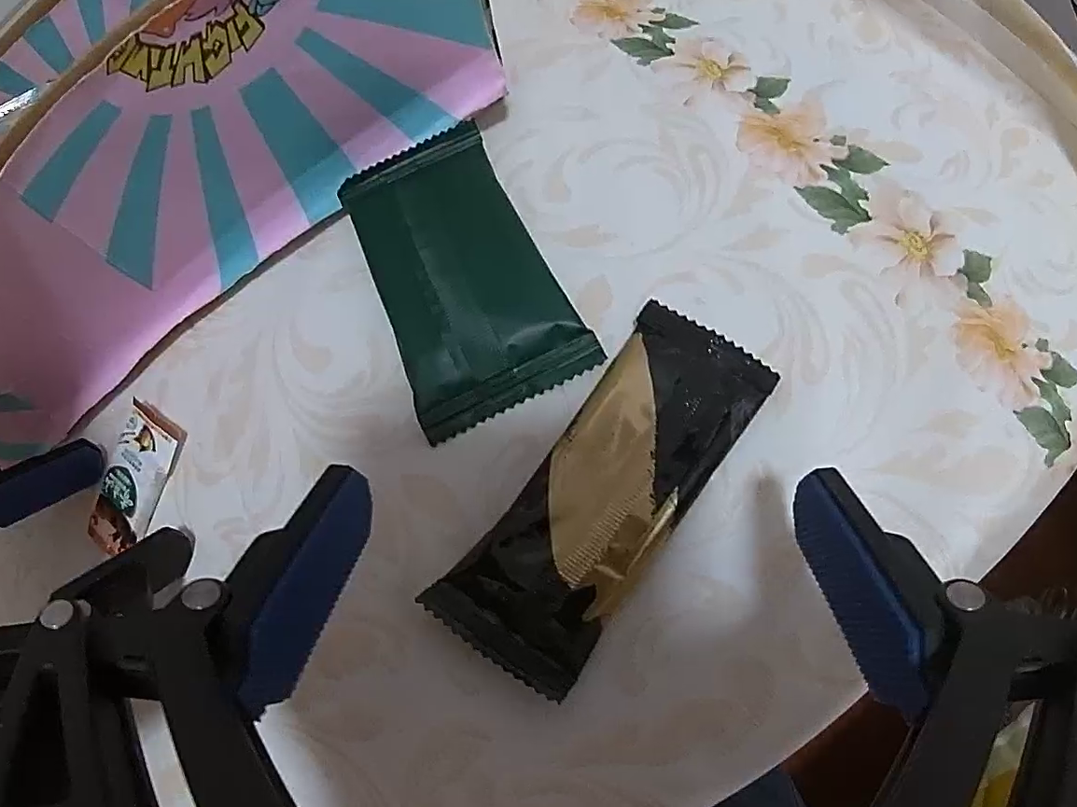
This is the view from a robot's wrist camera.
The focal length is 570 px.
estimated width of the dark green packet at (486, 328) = 1.9 inches.
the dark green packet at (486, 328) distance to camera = 6.1 inches.
